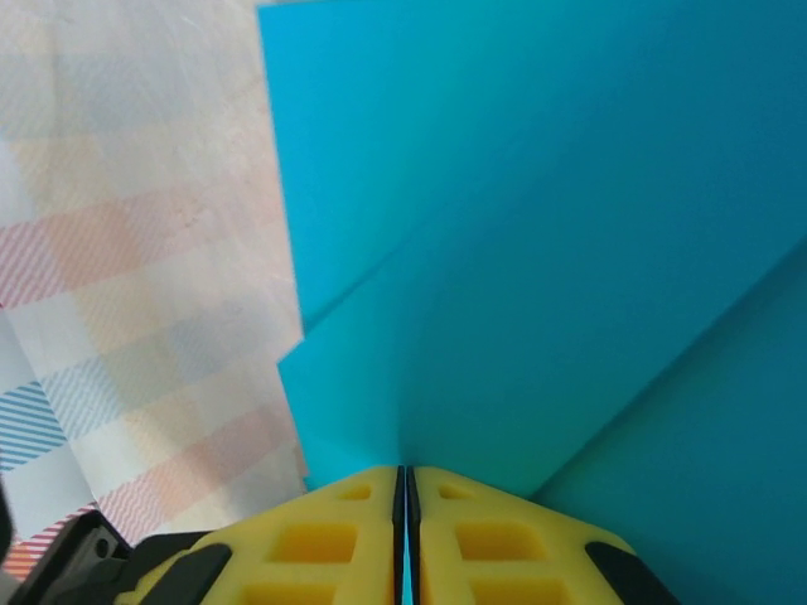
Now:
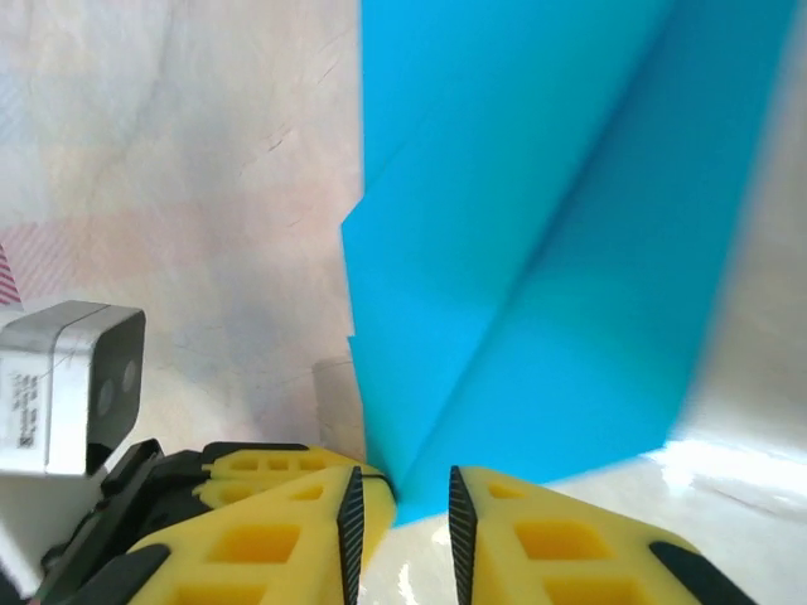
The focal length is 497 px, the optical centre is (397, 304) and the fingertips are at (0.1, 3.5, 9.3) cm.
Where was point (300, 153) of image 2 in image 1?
[218, 239]
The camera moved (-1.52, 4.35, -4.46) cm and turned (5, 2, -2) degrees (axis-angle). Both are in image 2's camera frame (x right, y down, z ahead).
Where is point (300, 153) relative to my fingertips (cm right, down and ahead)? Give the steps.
Same point in image 1: (218, 239)
Lens distortion: small
With the camera's turn undone = (218, 239) rotated by (-5, -2, 2) degrees = (201, 276)
Parallax in y = 276 - 153 = 123 px
Pixels from centre = 276 - 304 = -28 px
Depth = (focal length × move down - pixels from centre × move ahead) / parallax = (497 × 4.35 - (-28) × (-4.46)) / 123 = (2161.95 - 124.88) / 123 = 2037.07 / 123 = 16.6 cm
Right of the camera = (x - centre x) × depth / focal length = (300 - 397) × 16.6 / 497 = -3.2 cm
Down from the camera = (y - centre y) × depth / focal length = (153 - 304) × 16.6 / 497 = -5.0 cm
From the fingertips = (right, down, depth) - fingertips = (-3.2, -5.0, 16.6) - (0.1, 3.5, 9.3) = (-3.3, -8.5, 7.3) cm
Between the fingers? no
